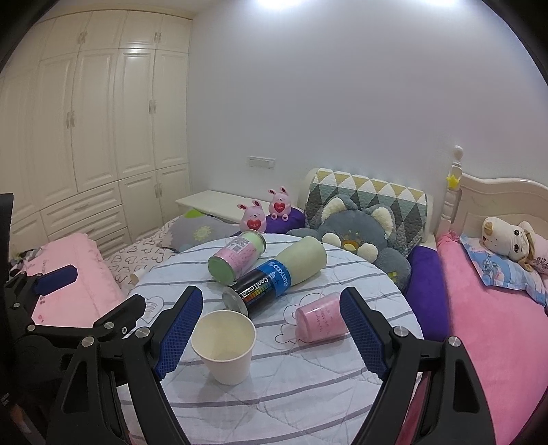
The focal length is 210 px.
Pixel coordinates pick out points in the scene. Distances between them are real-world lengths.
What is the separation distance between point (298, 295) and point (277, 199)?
72.7 cm

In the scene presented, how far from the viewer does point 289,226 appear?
1.036 meters

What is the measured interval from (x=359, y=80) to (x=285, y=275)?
117.0 cm

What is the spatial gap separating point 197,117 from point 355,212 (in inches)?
64.90

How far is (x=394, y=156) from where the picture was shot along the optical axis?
962 mm

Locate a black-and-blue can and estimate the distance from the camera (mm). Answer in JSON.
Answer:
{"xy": [274, 277], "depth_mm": 347}

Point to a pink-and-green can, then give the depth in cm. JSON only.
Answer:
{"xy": [236, 262], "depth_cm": 39.0}

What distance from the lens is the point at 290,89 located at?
1130mm

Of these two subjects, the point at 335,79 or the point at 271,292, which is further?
the point at 335,79

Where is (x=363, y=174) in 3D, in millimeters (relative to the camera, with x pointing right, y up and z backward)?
(541, 346, -1114)

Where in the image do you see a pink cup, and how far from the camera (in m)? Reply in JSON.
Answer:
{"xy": [320, 320], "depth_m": 0.267}

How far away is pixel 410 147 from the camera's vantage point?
88.1cm

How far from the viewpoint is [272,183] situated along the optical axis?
1515mm

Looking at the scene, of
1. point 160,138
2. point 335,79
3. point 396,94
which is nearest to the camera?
point 396,94

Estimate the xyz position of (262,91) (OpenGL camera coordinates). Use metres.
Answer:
(-0.058, 1.008, -1.243)

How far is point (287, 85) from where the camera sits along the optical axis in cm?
113.2

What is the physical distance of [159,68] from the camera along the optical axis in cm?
129.3

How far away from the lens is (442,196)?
2.847 ft

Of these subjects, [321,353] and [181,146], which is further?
[181,146]

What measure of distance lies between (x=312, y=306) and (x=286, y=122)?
1282 millimetres
